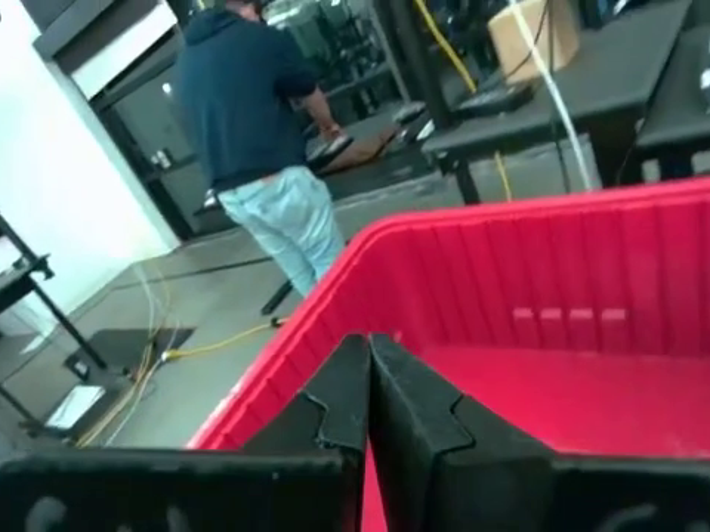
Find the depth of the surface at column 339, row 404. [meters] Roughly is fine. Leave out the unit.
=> 0.07
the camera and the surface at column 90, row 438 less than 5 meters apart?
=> yes
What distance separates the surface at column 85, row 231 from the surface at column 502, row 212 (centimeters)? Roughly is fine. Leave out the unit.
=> 482
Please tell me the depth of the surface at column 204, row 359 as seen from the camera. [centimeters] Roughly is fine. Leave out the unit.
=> 293
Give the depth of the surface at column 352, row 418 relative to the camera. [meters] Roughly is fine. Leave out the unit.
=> 0.06
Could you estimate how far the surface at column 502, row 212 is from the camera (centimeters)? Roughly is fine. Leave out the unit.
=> 55
